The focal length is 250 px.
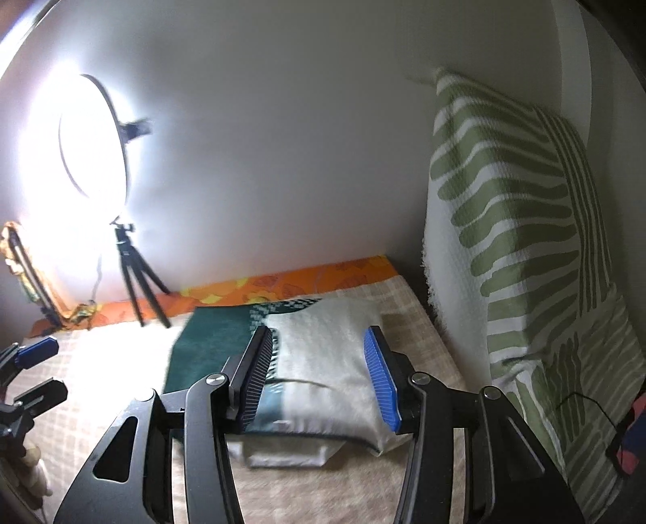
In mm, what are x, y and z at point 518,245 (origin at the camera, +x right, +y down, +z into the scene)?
(293, -32, 280)

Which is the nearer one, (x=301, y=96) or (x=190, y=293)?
(x=301, y=96)

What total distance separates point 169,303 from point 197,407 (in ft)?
1.624

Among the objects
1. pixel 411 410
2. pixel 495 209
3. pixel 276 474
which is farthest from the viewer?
pixel 495 209

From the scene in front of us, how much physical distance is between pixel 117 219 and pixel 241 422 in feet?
1.631

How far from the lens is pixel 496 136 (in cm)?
28.5

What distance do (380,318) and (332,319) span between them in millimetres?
79

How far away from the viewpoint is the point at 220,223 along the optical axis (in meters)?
0.447

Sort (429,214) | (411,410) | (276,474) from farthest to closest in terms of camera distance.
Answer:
(429,214) > (276,474) > (411,410)

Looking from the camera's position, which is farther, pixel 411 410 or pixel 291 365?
pixel 291 365

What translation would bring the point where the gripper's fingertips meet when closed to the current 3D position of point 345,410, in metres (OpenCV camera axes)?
(0.029, 0.127, 0.120)

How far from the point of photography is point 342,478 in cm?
21.2

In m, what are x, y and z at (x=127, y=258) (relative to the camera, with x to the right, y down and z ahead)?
(-0.370, -0.016, 0.377)

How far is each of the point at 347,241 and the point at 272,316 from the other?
0.251 metres

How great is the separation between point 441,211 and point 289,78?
34.5 centimetres

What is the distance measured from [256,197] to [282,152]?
0.095 m

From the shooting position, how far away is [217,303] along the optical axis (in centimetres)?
46.6

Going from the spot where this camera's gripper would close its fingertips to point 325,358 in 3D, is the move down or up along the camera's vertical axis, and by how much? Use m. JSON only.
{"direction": "down", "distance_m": 0.079}

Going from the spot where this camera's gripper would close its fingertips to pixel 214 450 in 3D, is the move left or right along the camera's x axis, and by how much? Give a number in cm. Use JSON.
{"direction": "left", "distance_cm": 2.6}

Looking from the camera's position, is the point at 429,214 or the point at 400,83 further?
the point at 429,214

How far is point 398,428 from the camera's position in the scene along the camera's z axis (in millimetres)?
61

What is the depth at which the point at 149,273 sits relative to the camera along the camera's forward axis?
1.409ft

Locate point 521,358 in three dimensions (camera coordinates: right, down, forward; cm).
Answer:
(30.4, 13.7, 26.3)

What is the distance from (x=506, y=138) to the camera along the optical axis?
0.289 m

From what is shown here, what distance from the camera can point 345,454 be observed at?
0.785 ft

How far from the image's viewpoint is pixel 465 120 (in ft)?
0.986

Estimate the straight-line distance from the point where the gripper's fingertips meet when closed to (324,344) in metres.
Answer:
0.199
